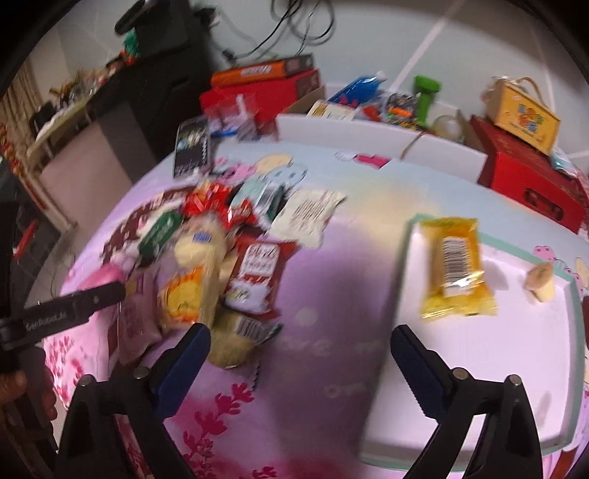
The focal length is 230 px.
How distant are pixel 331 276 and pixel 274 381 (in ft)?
0.369

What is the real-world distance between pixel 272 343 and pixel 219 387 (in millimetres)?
65

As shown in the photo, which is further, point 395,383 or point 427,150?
point 427,150

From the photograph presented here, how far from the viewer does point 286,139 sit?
0.424m

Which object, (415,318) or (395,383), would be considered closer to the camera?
(395,383)

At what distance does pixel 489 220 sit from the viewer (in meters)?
0.235

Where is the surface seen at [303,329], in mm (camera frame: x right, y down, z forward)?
(5, 61, 193)

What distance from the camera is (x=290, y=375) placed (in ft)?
0.562

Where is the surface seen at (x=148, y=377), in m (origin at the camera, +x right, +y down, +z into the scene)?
(-0.054, 0.043, 0.061)

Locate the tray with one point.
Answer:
(496, 372)

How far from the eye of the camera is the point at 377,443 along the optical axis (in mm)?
127

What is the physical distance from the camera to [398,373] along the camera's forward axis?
157 millimetres

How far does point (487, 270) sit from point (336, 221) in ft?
0.636

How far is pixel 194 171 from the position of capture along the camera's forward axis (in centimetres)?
35.6

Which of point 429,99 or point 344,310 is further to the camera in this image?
point 429,99

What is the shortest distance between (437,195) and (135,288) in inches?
15.89

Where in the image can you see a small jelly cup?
[541, 282]

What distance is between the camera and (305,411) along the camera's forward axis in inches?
6.02

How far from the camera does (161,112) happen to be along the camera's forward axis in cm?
44.6

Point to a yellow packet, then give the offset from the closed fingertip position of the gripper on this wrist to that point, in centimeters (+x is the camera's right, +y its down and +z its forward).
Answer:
[455, 267], offset (13.0, -3.1, 2.7)
